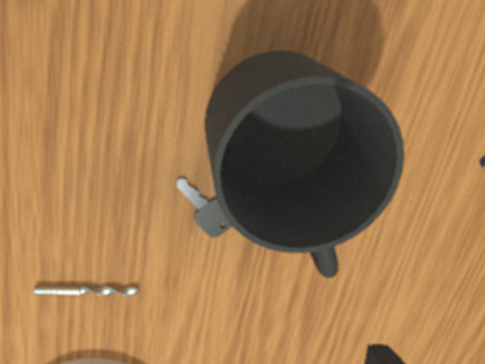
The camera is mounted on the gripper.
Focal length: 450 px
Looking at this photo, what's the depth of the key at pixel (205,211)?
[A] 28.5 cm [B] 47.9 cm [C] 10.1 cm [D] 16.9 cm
A
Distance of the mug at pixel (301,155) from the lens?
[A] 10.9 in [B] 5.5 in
A
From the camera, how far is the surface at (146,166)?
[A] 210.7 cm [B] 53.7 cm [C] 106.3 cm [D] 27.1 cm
D
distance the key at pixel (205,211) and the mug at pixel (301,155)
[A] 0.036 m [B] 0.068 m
B
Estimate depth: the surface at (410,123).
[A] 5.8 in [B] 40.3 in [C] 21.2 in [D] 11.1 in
D
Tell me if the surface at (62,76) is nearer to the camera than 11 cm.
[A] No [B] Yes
A
